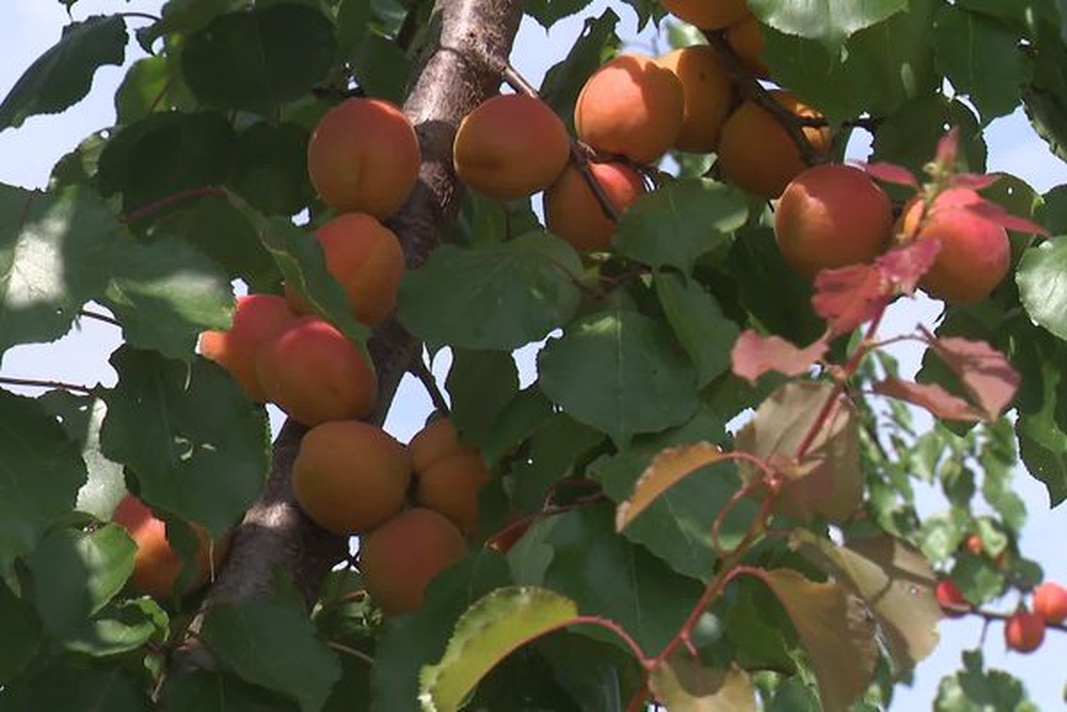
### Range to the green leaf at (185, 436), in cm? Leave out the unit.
110.4

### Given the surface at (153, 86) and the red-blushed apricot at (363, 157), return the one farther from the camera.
surface at (153, 86)

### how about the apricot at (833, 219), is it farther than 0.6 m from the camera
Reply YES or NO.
YES

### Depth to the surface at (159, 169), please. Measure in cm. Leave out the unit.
137.0

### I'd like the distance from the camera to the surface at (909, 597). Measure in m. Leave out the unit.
0.911

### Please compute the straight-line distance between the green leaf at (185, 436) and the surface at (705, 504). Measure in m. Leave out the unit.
0.204

